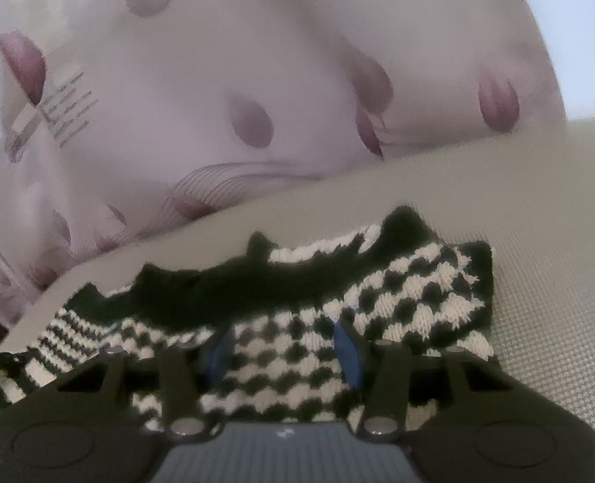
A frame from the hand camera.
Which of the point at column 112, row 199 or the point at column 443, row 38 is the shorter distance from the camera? The point at column 443, row 38
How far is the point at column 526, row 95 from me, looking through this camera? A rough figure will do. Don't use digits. Twenty-nine centimetres
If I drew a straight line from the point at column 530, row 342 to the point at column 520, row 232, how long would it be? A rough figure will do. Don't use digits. Ten centimetres
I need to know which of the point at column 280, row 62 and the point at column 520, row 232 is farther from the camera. The point at column 280, row 62
